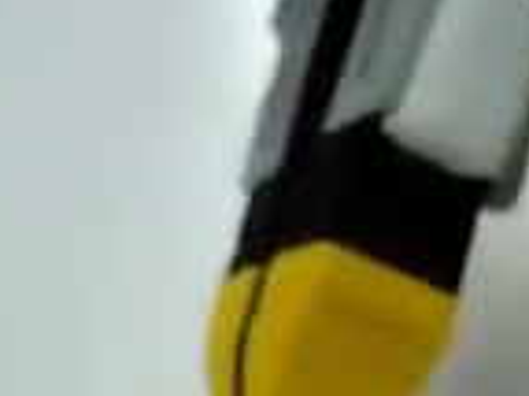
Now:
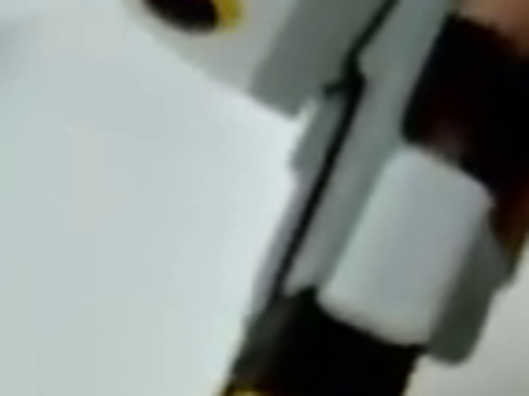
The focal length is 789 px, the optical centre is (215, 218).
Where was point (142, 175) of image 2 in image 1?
[101, 89]
